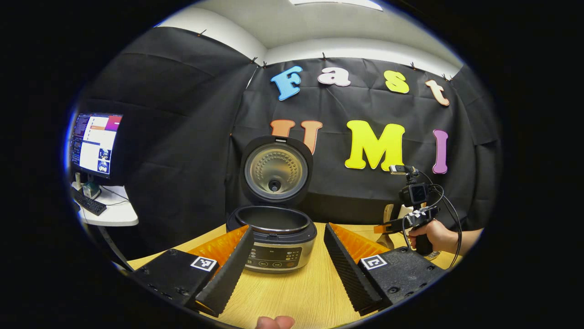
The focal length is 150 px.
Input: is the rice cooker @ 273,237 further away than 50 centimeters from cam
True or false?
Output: False
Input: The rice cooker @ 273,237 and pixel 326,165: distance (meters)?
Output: 0.559
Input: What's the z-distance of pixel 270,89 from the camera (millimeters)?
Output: 956
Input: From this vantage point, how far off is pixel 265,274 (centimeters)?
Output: 22.2
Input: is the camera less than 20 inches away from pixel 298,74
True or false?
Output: False
